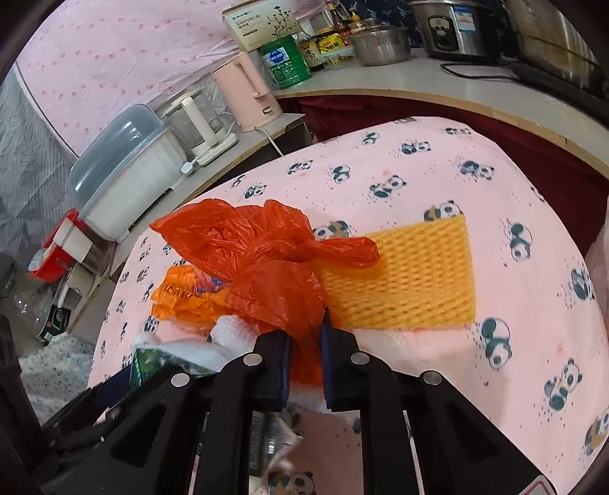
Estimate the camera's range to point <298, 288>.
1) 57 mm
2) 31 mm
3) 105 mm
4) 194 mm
3)
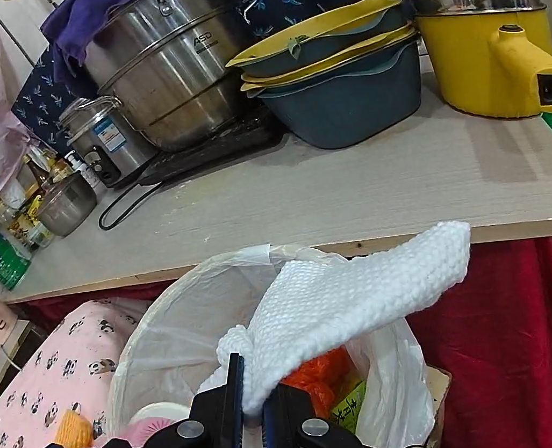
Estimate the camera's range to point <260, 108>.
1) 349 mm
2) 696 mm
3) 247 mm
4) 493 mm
4)
